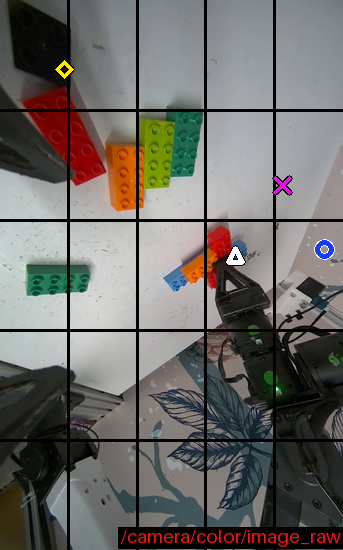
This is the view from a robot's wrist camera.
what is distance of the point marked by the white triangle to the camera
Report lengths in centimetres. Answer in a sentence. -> The camera is 37.9 centimeters from the point marked by the white triangle.
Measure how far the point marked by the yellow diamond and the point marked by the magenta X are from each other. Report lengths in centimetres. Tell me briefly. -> Just about 37.1 centimeters.
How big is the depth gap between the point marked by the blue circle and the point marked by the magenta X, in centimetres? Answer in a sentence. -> I'd say 21.7 centimeters.
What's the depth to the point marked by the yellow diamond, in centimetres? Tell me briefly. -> 13.7 centimeters from the camera.
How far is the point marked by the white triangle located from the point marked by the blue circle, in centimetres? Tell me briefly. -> Close to 39.5 centimeters.
